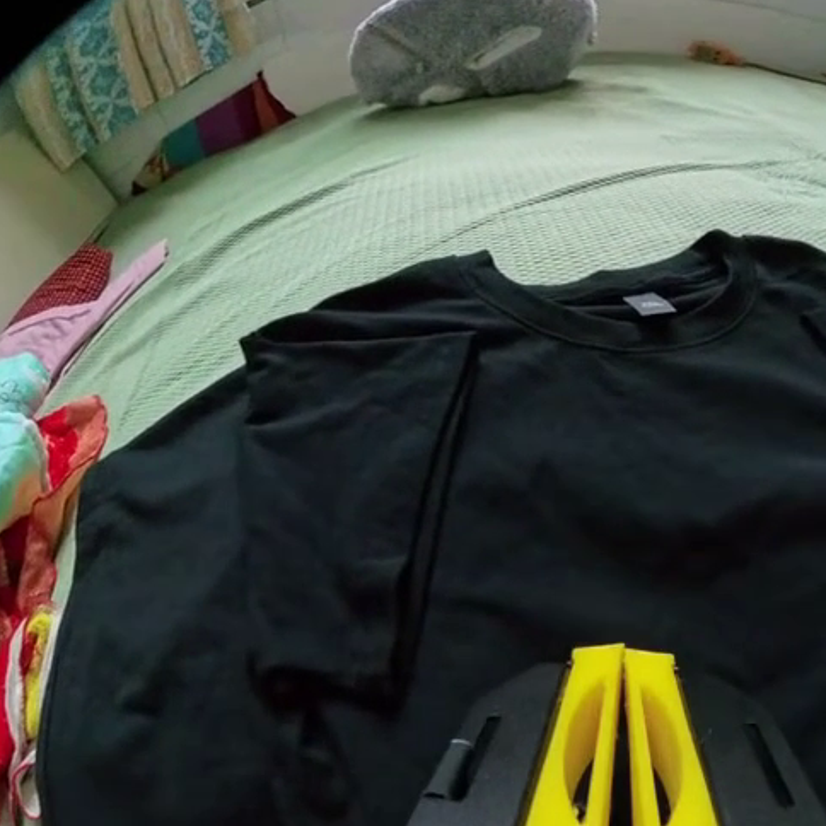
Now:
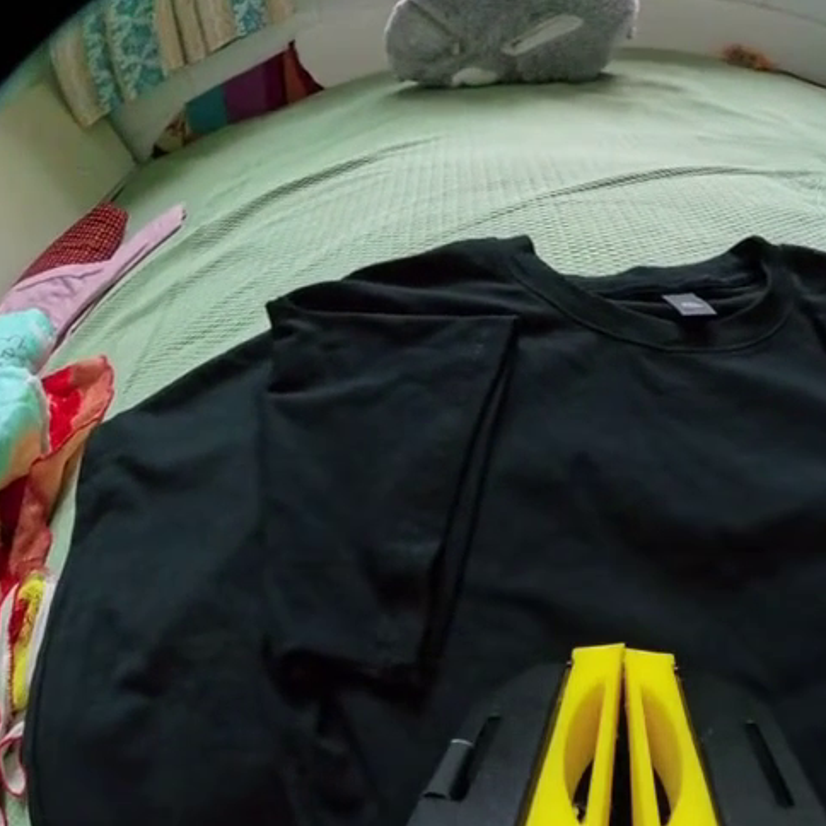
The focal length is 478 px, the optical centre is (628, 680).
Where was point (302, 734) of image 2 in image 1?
[288, 745]
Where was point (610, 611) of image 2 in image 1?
[579, 612]
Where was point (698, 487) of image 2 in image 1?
[663, 484]
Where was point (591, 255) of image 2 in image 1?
[554, 263]
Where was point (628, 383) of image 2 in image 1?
[590, 387]
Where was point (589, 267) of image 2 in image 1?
[552, 275]
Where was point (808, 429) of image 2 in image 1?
[775, 417]
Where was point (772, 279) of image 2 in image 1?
[733, 271]
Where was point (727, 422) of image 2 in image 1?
[692, 417]
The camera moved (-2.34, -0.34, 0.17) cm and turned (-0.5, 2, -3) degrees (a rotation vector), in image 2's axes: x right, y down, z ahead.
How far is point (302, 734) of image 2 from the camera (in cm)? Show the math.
Same point in image 1: (288, 745)
Lens distortion: too large to triangulate
Estimated depth ≈ 19.1 cm
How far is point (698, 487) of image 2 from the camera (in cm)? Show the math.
Same point in image 1: (663, 484)
Lens distortion: too large to triangulate
Estimated depth ≈ 26.1 cm
